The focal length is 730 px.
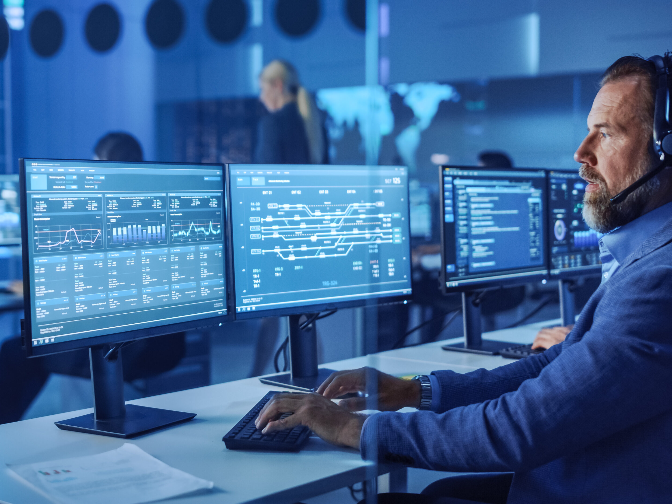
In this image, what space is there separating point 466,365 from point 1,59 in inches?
217

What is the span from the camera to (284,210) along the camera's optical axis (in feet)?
5.47

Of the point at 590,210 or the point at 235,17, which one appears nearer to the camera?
the point at 590,210

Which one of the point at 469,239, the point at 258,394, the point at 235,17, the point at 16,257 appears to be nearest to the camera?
the point at 258,394

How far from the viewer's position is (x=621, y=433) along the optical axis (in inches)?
41.6

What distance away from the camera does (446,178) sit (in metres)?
1.97

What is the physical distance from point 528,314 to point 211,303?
1.86 metres

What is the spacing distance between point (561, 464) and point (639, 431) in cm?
13

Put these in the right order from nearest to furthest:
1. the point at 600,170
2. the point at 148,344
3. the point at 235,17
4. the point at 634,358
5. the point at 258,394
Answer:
the point at 634,358
the point at 600,170
the point at 258,394
the point at 148,344
the point at 235,17

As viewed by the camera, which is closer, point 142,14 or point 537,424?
point 537,424

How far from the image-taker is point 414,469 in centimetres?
171

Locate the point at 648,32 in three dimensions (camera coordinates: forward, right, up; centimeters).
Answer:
(476, 206, 145)

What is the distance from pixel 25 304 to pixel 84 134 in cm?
523

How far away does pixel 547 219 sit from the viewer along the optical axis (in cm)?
226

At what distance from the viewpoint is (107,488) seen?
3.42ft

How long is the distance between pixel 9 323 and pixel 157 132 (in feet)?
7.14

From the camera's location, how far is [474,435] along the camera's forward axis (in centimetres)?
104

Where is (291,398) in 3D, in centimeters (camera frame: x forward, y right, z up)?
(125, -8, -25)

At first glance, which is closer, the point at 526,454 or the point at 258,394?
the point at 526,454

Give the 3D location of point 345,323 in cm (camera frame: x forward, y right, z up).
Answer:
(310, 4, -31)

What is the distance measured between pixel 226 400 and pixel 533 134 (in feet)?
15.8

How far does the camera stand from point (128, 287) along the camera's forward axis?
1.39 meters

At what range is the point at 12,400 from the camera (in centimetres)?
283
